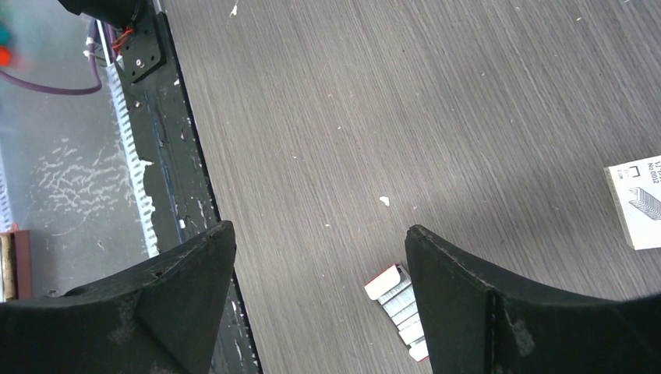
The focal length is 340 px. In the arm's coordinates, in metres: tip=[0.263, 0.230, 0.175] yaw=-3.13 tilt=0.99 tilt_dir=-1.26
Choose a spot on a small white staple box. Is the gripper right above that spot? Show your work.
Small white staple box: pixel (634, 177)
Where the gripper would land: (398, 220)
Gap right in the picture ≈ 0.159 m
Gap up in the picture ≈ 0.031 m
Picture right, in the arm's axes = (cos(yaw), sin(yaw)) = (cos(-3.13), sin(-3.13)) = (-1.000, -0.012)
Picture up, in the arm's axes = (-sin(yaw), cos(yaw)) = (0.012, -1.000)
Move = gap right * picture right + gap up * picture up = 0.159 * (-1.000, -0.012) + 0.031 * (0.012, -1.000) = (-0.159, -0.033) m
Target = tip + move = (0.263, 0.230) + (-0.159, -0.033) = (0.104, 0.197) m
Distance to move = sqrt((-0.159)^2 + (-0.033)^2) = 0.162 m
Lined up (within 0.02 m)? 0.162 >= 0.02, so no
